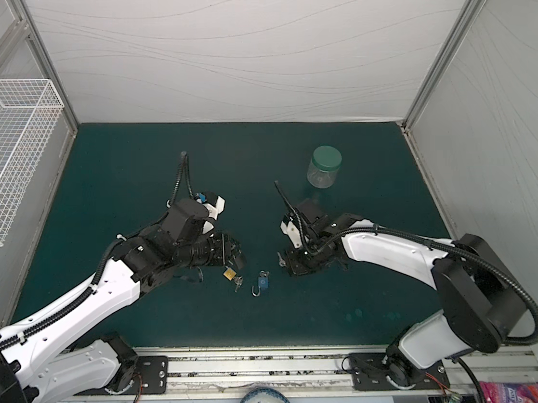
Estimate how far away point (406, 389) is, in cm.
72.7
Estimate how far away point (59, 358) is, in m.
0.55
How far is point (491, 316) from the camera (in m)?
0.45
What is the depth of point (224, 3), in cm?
93.1
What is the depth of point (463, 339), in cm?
48.5
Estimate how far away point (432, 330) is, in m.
0.56
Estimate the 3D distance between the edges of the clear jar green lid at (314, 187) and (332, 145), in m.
0.15
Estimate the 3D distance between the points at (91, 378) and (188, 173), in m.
0.39
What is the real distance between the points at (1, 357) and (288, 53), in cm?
92.2
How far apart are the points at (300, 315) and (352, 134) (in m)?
0.66
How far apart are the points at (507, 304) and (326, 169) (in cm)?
58.9
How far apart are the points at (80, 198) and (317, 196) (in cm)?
72.2
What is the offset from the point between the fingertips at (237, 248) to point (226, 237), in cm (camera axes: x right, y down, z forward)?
-2.4, -4.6, -9.2
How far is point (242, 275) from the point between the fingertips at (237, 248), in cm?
15.8
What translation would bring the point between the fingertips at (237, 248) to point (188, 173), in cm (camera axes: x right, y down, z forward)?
-10.0, -16.7, -6.7
